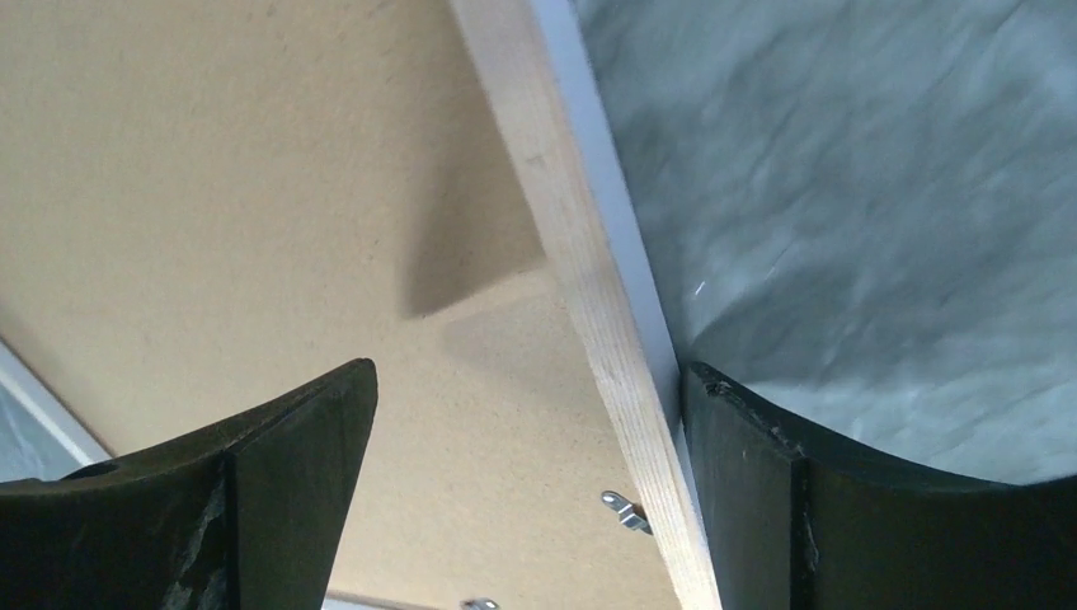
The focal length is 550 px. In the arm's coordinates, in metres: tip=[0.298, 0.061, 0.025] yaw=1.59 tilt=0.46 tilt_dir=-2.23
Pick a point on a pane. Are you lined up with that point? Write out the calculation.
Pane: pixel (846, 132)
Going straight down, the gripper lands at: (543, 347)
Offset right in the image: about 0.063 m
Offset up in the image: about 0.066 m
Image right, in the arm's axes = (cos(yaw), sin(yaw)) = (cos(1.59), sin(1.59)) = (-0.019, 1.000)
Image up, in the arm's axes = (-sin(yaw), cos(yaw)) = (-1.000, -0.019)
Move = offset right * image right + offset up * image up = 0.063 * (-0.019, 1.000) + 0.066 * (-1.000, -0.019) = (-0.067, 0.062) m
New position = tip + move = (0.298, 0.061) + (-0.067, 0.062) = (0.231, 0.123) m
Length of the move = sqrt((-0.067)^2 + 0.062^2) = 0.091 m
Lined up (within 0.02 m)? 0.091 >= 0.02, so no
